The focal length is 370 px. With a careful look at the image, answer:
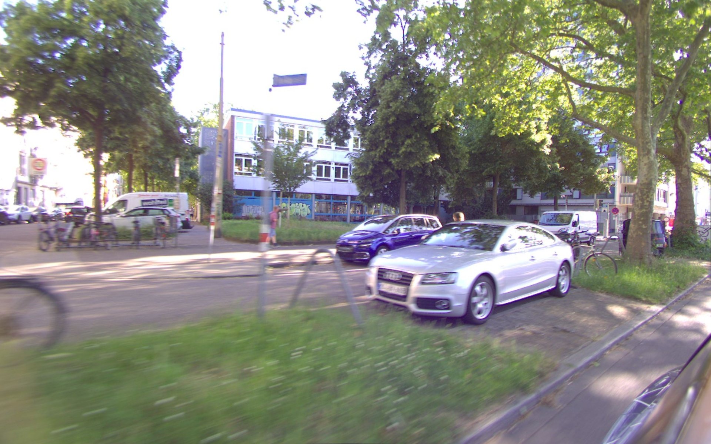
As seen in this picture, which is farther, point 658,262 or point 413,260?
point 658,262

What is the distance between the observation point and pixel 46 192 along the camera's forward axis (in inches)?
1949

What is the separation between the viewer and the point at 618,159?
49.1 m

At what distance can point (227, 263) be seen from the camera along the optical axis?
1035cm

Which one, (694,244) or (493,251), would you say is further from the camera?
(694,244)

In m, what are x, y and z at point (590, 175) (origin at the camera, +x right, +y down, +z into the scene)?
(22.76, -3.84, 34.93)

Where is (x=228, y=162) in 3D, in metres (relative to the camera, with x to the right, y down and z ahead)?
(-13.05, -5.72, 39.33)

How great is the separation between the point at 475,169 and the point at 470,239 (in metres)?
24.5

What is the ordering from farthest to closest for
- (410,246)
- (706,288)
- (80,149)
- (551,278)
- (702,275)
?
(80,149) → (702,275) → (706,288) → (551,278) → (410,246)

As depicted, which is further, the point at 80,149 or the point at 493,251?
the point at 80,149

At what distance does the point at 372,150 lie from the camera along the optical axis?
21.0 metres

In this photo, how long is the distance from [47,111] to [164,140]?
18.3 feet

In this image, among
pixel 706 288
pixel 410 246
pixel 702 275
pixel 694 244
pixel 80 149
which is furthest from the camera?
pixel 80 149

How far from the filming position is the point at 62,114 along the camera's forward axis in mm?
13801

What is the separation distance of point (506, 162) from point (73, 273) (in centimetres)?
2880

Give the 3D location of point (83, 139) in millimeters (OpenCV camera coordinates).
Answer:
(-18837, -5312, 25901)

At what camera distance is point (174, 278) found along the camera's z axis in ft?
26.6

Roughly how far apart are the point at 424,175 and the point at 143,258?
770 inches

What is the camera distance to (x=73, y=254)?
11345mm

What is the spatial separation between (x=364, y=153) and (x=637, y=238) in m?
15.7

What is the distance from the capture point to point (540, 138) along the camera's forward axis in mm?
24875

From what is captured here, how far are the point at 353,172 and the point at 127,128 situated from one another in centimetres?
1232

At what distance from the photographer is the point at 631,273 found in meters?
8.32
